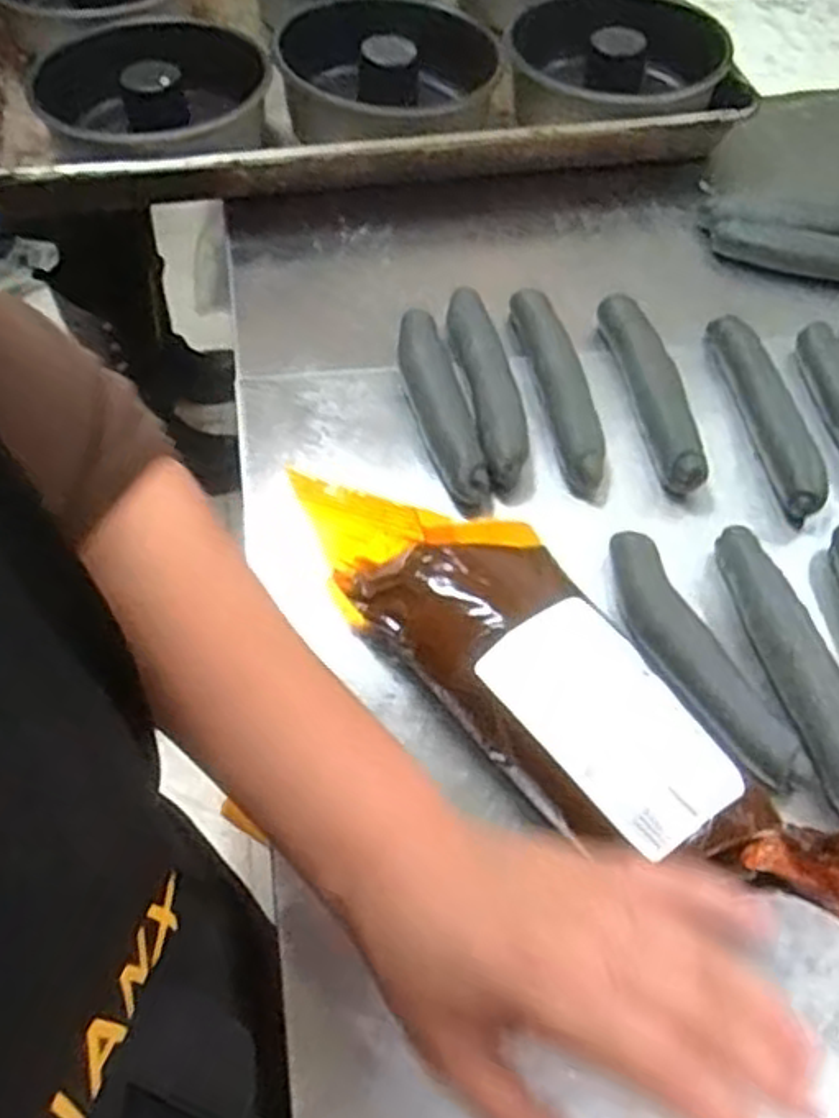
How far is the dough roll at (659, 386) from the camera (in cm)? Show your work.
Endpoints: (614, 295), (696, 493)
Real size ≈ 13.2 cm
Size in the image = √((696 - 614)² + (493 - 295)²) = 214 px
Focal length ≈ 960 px
Depth = focal length · real size / size in the image = 960 · 13.2 / 214 = 59.2 cm
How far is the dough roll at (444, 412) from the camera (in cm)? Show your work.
Endpoints: (407, 311), (479, 515)
Real size ≈ 12.9 cm
Size in the image = √((479 - 407)² + (515 - 311)²) = 216 px
Depth = focal length · real size / size in the image = 960 · 12.9 / 216 = 57.3 cm
